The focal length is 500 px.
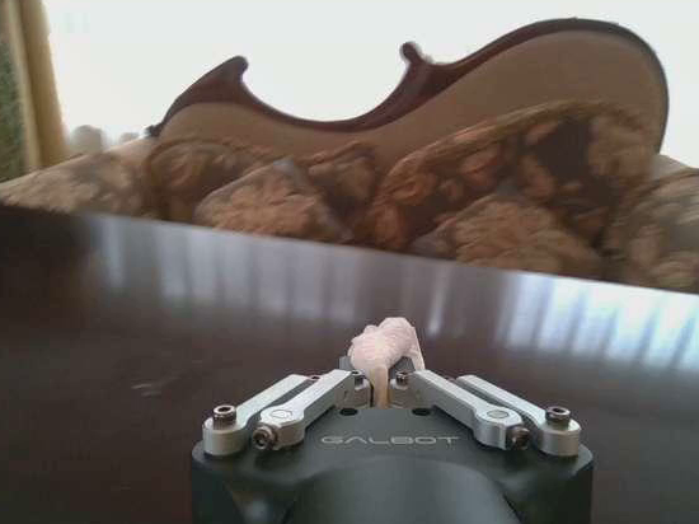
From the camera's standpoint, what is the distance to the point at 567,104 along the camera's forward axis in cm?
126.7

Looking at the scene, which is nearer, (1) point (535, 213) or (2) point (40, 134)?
(1) point (535, 213)

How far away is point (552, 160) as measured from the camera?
4.222 feet

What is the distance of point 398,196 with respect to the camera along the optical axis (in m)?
1.379

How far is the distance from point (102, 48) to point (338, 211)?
1.585 meters

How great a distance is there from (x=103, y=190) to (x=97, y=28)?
1.319 meters

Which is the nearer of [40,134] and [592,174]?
[592,174]

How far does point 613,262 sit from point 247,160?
1.040m

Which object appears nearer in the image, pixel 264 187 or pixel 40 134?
pixel 264 187

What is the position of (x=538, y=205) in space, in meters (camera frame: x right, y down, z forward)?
(0.491, -0.148, 1.289)

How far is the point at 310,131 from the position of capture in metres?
1.589

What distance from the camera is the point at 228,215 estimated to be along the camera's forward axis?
1319mm

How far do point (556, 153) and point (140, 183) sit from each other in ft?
3.814

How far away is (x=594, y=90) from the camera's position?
1.403 meters

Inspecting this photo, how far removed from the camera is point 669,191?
3.877 feet

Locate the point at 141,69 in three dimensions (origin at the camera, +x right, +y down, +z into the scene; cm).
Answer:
(-94.7, -87.9, 223.3)

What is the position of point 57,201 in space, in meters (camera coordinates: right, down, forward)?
(-0.716, -0.149, 1.209)

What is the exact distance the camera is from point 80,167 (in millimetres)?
1360

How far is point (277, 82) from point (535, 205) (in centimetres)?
93.0

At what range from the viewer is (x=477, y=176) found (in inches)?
52.73

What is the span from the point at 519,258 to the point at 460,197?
10.29 inches
